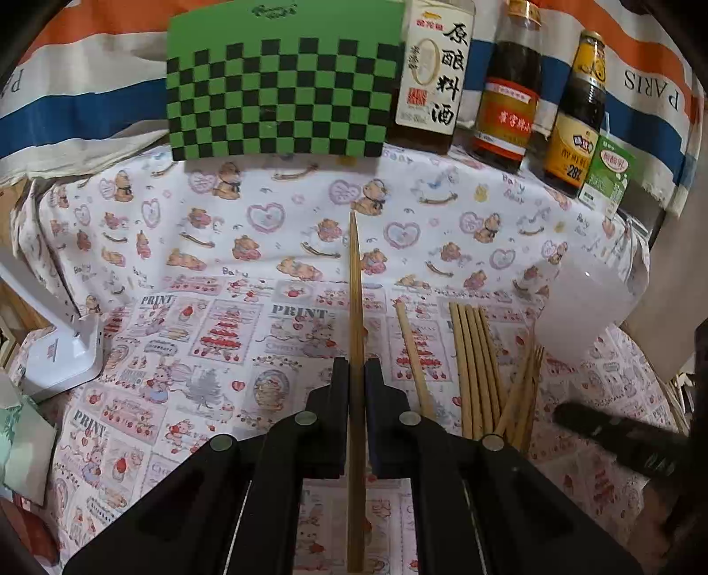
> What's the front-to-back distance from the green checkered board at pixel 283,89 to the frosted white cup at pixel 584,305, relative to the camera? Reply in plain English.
Compared with the green checkered board at pixel 283,89, the frosted white cup at pixel 584,305 is farther from the lens by 0.04 m.
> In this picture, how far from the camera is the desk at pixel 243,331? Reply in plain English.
The desk at pixel 243,331 appears at a camera distance of 0.23 m.
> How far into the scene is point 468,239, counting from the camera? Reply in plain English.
Seen from the camera, point 468,239 lies at a depth of 0.27 m.
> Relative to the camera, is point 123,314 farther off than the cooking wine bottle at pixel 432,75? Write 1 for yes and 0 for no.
1
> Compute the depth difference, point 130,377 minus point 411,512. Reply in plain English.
Depth-wise, point 130,377 exceeds point 411,512 by 0.04 m.
